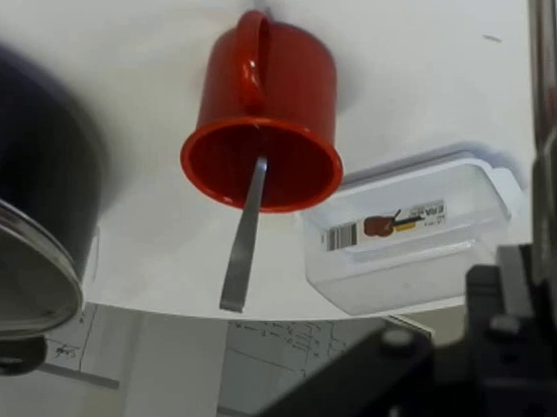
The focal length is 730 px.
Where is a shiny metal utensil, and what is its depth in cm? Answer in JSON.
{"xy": [247, 227], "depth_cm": 43.9}
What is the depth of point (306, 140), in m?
0.431
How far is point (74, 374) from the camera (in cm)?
133.9
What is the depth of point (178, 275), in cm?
68.1
